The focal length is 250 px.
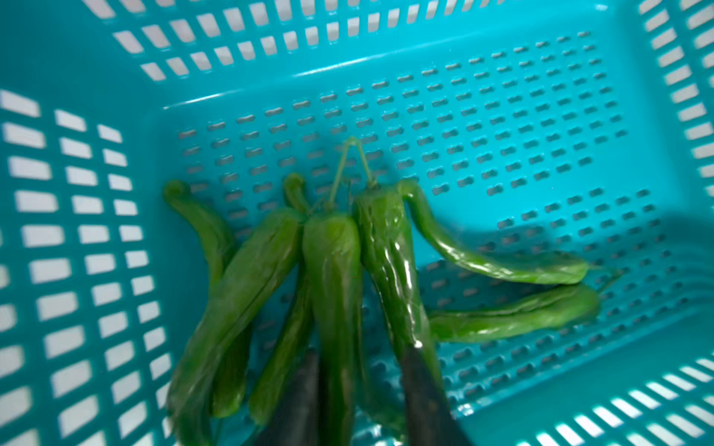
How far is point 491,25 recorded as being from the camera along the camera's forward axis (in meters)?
0.149

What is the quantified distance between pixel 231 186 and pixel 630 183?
0.230 m

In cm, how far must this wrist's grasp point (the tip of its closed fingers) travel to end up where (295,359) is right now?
2.4

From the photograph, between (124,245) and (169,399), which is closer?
(169,399)

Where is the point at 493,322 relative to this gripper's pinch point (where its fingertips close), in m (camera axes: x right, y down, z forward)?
(0.064, -0.006, 0.021)

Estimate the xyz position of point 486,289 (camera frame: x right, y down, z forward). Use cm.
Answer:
(7.1, 3.6, 13.6)

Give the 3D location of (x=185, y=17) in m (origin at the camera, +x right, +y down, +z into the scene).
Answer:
(-0.069, -0.077, 0.101)

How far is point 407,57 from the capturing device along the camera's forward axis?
0.478 ft

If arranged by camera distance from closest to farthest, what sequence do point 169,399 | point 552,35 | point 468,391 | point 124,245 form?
1. point 169,399
2. point 124,245
3. point 468,391
4. point 552,35

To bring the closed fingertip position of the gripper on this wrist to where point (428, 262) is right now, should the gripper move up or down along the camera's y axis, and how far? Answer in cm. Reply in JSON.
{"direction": "up", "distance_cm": 2.9}

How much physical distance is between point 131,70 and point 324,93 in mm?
88

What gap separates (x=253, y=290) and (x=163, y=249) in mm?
65

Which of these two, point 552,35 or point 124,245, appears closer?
point 124,245

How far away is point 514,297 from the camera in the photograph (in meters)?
0.136

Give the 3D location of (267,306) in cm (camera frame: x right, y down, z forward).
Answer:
(-4.4, 4.1, 12.5)

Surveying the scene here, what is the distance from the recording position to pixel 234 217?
12.9cm

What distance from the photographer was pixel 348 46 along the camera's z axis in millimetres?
133

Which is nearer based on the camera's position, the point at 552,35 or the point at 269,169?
the point at 269,169

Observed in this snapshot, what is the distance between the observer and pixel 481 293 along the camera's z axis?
0.136 meters

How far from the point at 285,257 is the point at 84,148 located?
0.309ft

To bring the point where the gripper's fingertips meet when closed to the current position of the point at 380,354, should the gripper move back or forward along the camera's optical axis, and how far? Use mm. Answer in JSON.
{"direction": "forward", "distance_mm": 33}

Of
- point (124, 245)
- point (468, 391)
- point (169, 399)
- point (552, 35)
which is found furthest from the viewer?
point (552, 35)

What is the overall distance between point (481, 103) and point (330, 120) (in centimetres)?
9.0

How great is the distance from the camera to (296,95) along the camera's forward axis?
0.138 metres

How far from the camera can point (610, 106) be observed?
0.155 metres

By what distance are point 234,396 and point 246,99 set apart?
0.132 meters

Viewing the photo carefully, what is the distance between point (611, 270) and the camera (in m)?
0.142
